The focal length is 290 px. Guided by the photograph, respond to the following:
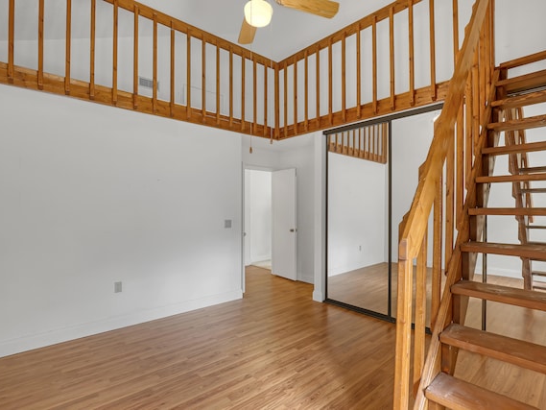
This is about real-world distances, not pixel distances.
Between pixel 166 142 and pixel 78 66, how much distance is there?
143 cm

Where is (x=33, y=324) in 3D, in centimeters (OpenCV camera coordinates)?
(-238, 118, 284)

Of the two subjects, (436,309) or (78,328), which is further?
(78,328)

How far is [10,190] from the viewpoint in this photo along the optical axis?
2739 millimetres

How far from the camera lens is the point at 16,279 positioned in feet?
9.05

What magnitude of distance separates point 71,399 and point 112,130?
104 inches

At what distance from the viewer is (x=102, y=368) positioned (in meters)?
2.54

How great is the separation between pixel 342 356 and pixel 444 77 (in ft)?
10.1

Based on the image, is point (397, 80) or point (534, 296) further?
point (397, 80)

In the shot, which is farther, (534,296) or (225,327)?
(225,327)

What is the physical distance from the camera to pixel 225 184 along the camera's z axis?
433cm

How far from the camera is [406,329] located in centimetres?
138

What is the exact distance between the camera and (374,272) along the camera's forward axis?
3927 millimetres

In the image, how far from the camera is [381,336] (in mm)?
3197

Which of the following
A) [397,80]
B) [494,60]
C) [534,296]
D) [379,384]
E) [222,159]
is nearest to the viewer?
[534,296]

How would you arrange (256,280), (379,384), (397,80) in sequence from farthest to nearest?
1. (256,280)
2. (397,80)
3. (379,384)

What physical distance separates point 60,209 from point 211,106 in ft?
9.11

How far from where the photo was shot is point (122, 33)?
3954 millimetres

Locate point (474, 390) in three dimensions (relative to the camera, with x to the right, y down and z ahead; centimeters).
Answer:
(96, 89, 143)

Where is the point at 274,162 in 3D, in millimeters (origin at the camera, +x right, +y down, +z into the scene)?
(33, -843, 5863)

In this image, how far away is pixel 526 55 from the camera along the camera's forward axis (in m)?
2.86

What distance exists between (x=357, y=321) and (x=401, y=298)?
2.51 meters

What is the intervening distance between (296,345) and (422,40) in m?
3.64
